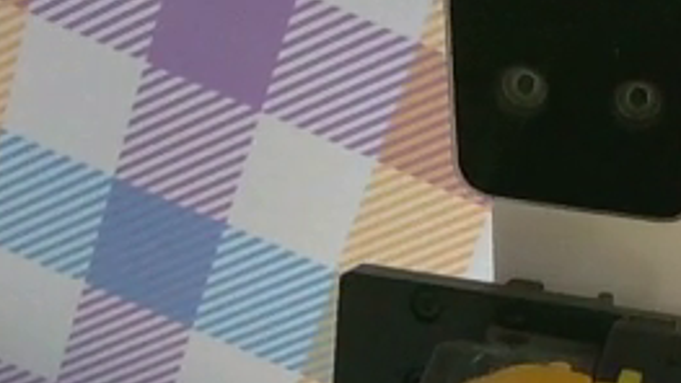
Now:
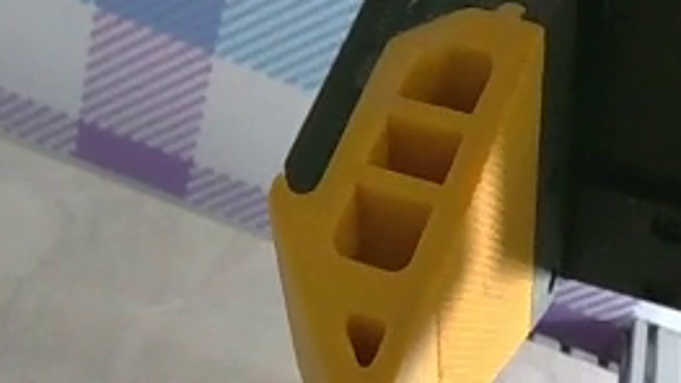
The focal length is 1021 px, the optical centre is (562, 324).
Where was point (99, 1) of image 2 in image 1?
[89, 278]
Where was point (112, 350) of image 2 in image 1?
out of view
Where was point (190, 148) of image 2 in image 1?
out of view
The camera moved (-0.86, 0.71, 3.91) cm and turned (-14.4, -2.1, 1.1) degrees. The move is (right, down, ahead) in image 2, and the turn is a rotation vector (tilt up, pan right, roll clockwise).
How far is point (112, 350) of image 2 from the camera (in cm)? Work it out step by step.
Same point in image 1: out of view, so can't triangulate
Depth by eye ≈ 55.7 cm
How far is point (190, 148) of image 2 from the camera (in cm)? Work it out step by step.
Same point in image 1: out of view, so can't triangulate
Depth by eye ≈ 75.7 cm
